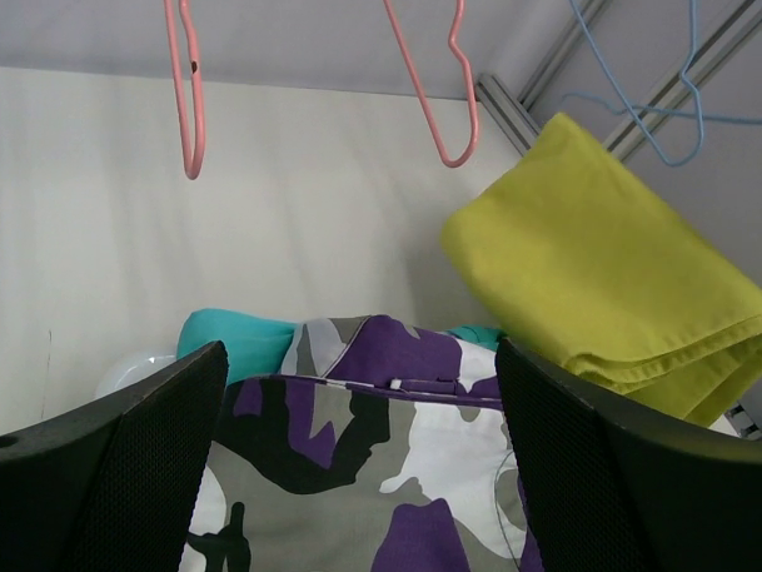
1. To slide the yellow cloth at pixel [582, 263] toward the centre of the photo, which side of it should you push on, left or right?
Options: left | right
right
2. If one sentence says the yellow cloth at pixel [582, 263] is not left of centre and another says the yellow cloth at pixel [582, 263] is not right of centre, which sentence is wrong, the second or the first?
Options: the first | the second
the second
